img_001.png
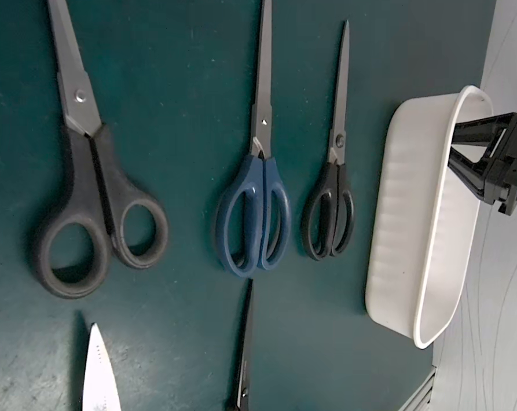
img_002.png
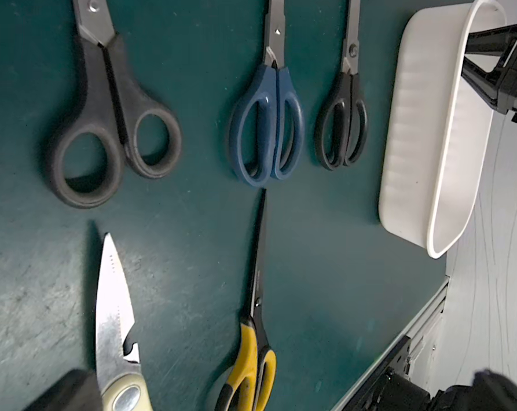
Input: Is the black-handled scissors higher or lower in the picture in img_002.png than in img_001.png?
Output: higher
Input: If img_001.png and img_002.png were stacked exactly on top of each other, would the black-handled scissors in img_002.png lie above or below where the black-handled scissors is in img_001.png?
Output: above
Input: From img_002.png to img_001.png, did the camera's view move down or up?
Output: up
